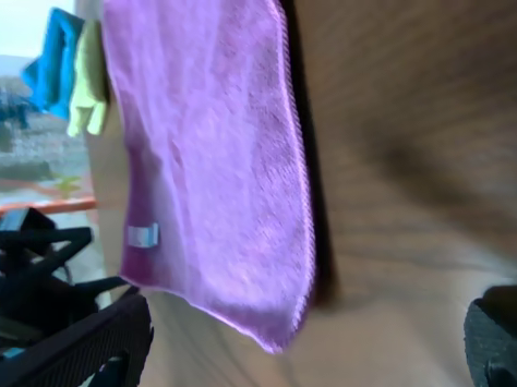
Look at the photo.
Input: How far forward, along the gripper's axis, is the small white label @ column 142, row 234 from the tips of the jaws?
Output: 22.2 centimetres
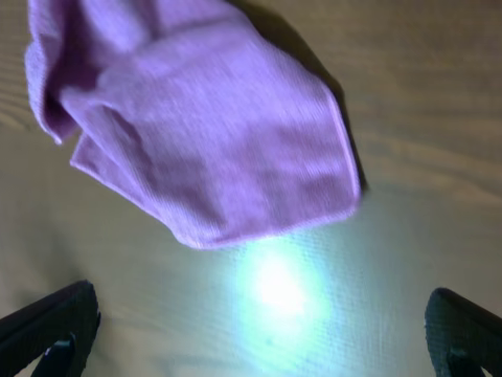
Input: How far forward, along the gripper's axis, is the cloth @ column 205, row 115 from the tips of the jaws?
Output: 18.4 centimetres
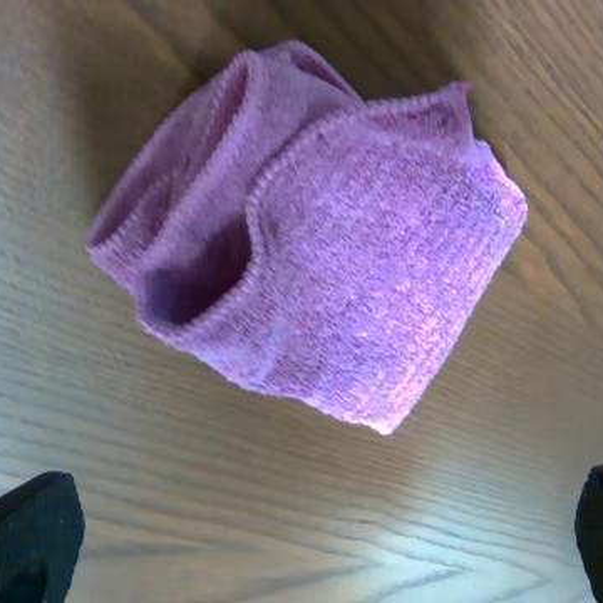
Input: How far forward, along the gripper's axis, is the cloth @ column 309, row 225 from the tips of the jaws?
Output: 9.1 centimetres
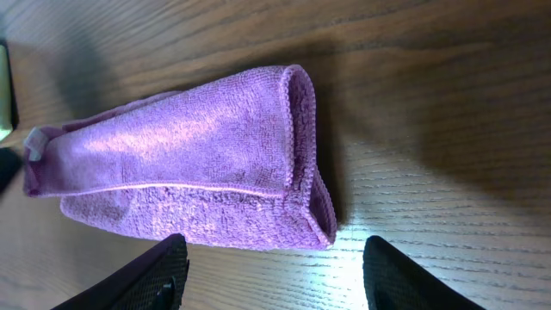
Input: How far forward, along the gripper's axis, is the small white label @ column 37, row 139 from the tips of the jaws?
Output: 16.9 centimetres
